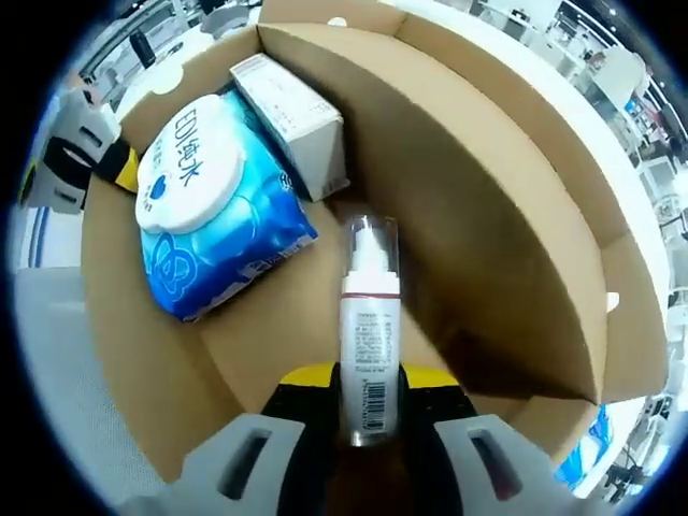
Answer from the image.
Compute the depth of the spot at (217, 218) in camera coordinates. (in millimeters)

81 mm

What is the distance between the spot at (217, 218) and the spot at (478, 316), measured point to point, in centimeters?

12.6 cm

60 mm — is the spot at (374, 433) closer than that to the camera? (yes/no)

no

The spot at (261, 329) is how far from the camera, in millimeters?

122 mm

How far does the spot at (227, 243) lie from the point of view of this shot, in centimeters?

8.5 cm

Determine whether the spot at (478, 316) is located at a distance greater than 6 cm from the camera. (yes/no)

yes

